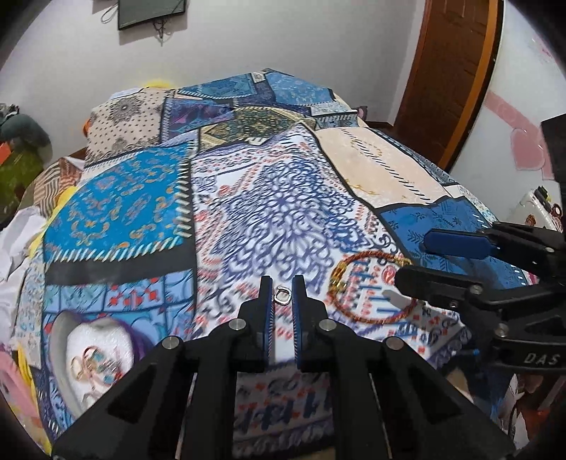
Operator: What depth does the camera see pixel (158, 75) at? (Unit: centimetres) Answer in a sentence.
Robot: The range from the camera to pixel (158, 75) is 89.5 cm.
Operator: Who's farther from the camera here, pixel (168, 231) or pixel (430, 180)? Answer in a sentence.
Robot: Checking pixel (168, 231) against pixel (430, 180), the farther from the camera turns out to be pixel (430, 180).
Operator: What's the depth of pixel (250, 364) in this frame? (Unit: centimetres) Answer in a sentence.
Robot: The scene depth at pixel (250, 364) is 6.6 cm.
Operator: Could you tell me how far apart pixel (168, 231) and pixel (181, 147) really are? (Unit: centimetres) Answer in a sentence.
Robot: Pixel (168, 231) and pixel (181, 147) are 21.8 cm apart.
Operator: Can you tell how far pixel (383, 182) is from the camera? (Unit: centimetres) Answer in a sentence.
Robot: The z-distance from the camera to pixel (383, 182) is 23.4 cm.
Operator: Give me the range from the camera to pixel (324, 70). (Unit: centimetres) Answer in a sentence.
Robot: The scene depth at pixel (324, 70) is 129.2 cm.
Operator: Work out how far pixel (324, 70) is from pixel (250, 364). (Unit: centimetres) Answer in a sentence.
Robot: The distance from pixel (324, 70) to pixel (250, 364) is 176.1 cm.
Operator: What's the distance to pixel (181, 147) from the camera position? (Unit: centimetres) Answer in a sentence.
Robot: The depth of pixel (181, 147) is 34.0 cm.
